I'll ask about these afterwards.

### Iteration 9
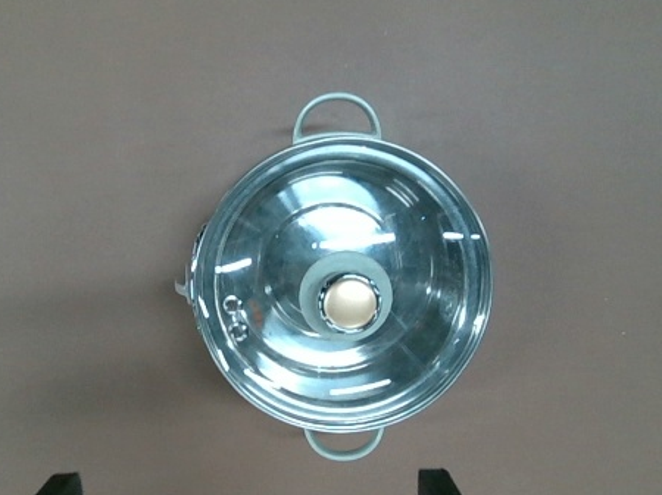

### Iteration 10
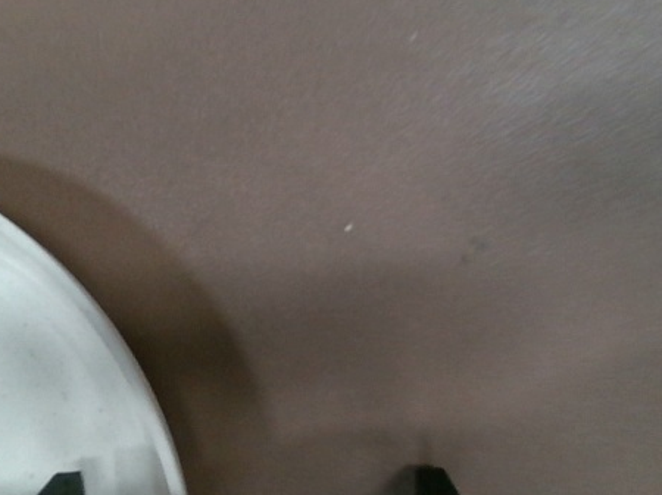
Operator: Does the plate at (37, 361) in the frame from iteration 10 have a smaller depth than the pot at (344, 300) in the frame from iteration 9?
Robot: Yes.
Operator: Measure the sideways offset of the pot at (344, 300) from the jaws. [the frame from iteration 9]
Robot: Right: 53 mm.
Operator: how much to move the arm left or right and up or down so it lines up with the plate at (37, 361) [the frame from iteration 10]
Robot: Left: 58 mm / up: 37 mm.
